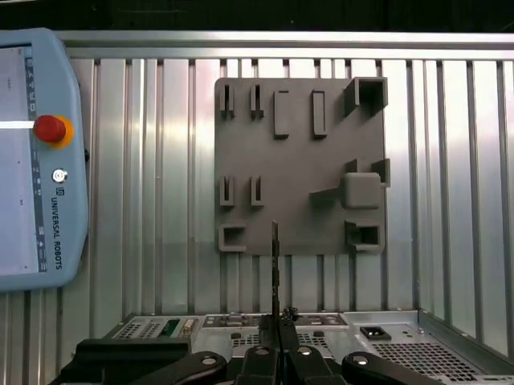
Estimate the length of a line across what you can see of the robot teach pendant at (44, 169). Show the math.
Actual span ≈ 29.0 cm
Edge pixels: (44, 29), (44, 287)
Span in the image = 287 - 29 = 258 px
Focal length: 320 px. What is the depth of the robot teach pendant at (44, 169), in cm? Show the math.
Distance = focal length * actual span / span in the image = 320 * 29.0 / 258 = 36.0 cm
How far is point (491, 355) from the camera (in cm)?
26.7
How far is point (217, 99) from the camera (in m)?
0.39
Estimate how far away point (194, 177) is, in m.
0.39
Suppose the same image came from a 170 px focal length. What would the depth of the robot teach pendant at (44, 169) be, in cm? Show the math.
Distance = focal length * actual span / span in the image = 170 * 29.0 / 258 = 19.1 cm
